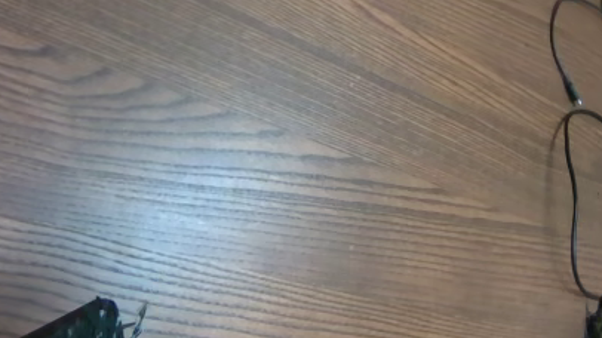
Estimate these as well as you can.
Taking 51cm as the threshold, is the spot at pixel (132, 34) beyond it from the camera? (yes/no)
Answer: No
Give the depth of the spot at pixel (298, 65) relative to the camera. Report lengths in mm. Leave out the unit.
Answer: 439
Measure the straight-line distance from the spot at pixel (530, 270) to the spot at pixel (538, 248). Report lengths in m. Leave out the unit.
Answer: 0.030
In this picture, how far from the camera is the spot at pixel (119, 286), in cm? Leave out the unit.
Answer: 35.0
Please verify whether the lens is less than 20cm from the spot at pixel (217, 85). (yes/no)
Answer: No
